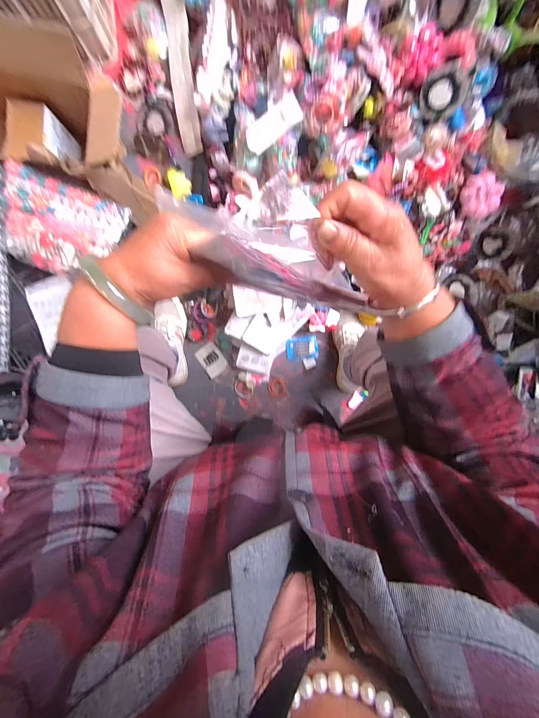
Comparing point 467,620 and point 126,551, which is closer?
point 467,620

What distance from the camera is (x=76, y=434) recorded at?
0.836 ft

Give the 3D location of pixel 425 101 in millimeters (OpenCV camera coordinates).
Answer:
(351, -579, 646)

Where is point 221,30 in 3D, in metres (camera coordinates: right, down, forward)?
(-0.106, -0.730, 0.637)

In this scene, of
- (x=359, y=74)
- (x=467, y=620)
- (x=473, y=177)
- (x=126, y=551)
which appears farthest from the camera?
(x=473, y=177)

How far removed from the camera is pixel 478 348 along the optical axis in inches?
10.55

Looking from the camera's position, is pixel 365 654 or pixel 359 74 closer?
pixel 365 654

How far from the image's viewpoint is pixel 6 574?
18.5 centimetres

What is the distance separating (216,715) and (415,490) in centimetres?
19.4

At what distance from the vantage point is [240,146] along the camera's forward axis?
2.236 feet

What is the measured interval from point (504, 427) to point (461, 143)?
756 millimetres

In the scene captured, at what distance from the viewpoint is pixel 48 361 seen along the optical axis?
10.11 inches

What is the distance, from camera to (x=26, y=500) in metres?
0.239

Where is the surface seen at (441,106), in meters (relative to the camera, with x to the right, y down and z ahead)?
(0.383, -0.563, 0.638)

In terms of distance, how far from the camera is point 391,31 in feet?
2.025

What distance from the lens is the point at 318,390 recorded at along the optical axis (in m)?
0.827

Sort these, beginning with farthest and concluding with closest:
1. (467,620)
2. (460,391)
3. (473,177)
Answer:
(473,177) > (460,391) > (467,620)

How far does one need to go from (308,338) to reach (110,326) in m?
0.609

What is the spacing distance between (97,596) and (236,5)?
1.039 m

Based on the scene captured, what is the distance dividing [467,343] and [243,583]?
0.836ft

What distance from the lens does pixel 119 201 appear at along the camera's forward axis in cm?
61.0

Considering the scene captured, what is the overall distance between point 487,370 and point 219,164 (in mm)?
760

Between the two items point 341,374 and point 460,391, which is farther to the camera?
point 341,374
